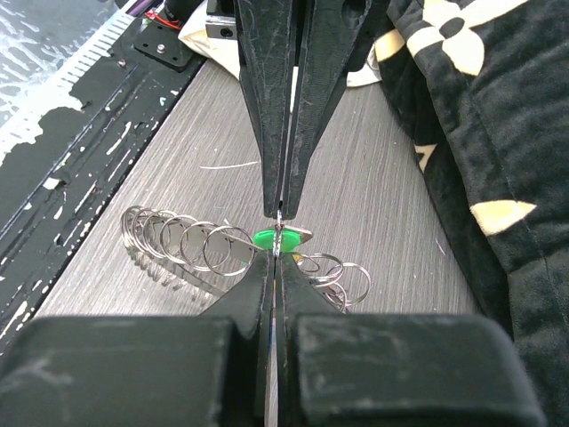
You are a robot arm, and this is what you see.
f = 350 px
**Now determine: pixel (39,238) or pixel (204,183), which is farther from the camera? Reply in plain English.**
I'd go with pixel (204,183).

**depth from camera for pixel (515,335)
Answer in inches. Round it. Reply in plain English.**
It's 12 in away.

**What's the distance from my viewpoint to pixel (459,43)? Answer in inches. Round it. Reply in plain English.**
It's roughly 16 in from the lens.

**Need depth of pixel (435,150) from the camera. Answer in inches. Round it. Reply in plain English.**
The depth is 18 in.

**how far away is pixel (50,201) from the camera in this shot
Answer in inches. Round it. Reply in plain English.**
Its depth is about 13 in.

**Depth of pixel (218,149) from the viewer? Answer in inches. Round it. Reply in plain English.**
Somewhere near 16 in.

